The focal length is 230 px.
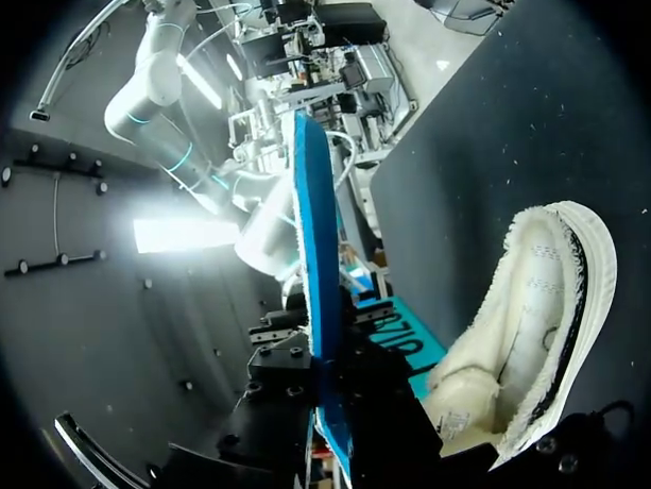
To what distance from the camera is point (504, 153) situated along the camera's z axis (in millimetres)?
122

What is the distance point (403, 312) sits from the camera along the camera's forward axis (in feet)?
1.699

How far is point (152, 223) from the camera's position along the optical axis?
1.712 meters

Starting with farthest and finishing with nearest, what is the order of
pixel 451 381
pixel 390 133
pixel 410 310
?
pixel 390 133, pixel 410 310, pixel 451 381

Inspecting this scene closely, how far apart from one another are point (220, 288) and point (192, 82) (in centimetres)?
363.9

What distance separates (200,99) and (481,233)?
4884 millimetres

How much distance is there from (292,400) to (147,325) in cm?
280.2

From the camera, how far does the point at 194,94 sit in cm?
298.3

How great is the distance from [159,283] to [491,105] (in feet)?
10.051

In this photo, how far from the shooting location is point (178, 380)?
6.556ft

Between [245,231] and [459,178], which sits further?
[245,231]

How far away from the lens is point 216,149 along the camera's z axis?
395.3 cm

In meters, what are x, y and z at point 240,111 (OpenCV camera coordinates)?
(-2.037, -3.202, 4.416)

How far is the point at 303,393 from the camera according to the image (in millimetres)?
66

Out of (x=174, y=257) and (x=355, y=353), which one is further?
(x=174, y=257)

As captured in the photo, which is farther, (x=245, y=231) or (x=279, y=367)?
(x=245, y=231)

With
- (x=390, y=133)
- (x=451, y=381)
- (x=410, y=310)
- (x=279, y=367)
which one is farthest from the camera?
(x=390, y=133)

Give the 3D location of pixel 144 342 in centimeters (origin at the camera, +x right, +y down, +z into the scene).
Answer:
(-201.0, 107.4, 170.2)

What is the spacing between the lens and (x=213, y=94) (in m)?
3.114

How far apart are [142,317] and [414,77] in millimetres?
3430

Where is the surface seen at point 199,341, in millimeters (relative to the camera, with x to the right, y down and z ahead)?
(-1819, 1384, 2633)

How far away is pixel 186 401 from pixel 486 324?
330.0 centimetres

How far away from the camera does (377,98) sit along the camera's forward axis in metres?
1.818
